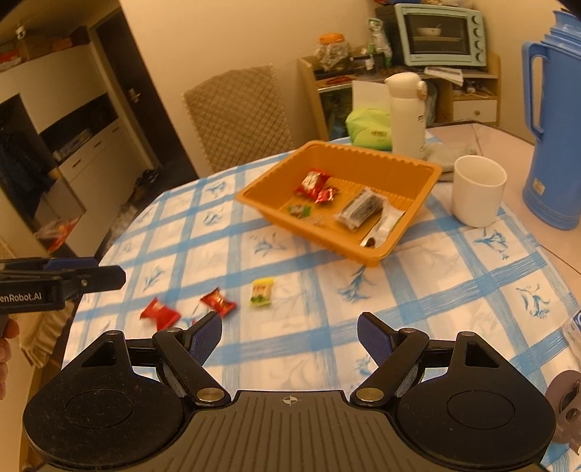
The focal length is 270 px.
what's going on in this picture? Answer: a black gripper is reaching over a table with a blue and white checked cloth, where a few small wrapped items lie near an orange tray holding more of them, with a kitchen in the background.
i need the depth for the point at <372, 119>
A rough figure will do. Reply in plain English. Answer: The estimated depth of the point at <372, 119> from the camera is 52 cm.
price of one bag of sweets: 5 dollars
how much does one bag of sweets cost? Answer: one bag of sweets costs 5 dollars.
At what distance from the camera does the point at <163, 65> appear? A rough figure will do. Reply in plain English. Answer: The point at <163, 65> is at a depth of 103 cm.
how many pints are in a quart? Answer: two pints
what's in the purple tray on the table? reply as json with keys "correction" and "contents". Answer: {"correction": "the tray is orange, not purple", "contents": "a few small wrapped items"}
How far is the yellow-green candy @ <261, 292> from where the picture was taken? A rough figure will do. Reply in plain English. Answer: The camera sees the yellow-green candy @ <261, 292> at a depth of 36 cm.
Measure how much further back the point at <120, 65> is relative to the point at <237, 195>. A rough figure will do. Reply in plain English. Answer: Relative to the point at <237, 195>, the point at <120, 65> is further back by 165 cm.
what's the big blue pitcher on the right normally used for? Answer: holding and pouring drinks
